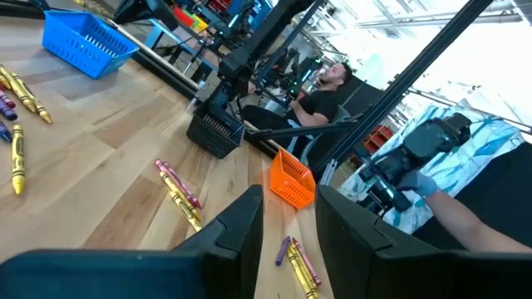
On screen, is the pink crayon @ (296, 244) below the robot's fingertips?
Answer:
Yes.
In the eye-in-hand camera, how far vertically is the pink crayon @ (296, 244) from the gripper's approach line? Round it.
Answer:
0.27 metres down.
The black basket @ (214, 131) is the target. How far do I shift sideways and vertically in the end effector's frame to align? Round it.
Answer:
0.12 metres to the left and 0.09 metres down.
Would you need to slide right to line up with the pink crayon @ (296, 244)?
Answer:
Yes.
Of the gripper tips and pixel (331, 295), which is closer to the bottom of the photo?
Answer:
Pixel (331, 295).
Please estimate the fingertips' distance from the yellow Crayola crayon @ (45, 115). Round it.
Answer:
0.36 metres.
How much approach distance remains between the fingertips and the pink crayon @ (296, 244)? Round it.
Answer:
0.30 metres.
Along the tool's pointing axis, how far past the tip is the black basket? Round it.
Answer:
0.41 metres.
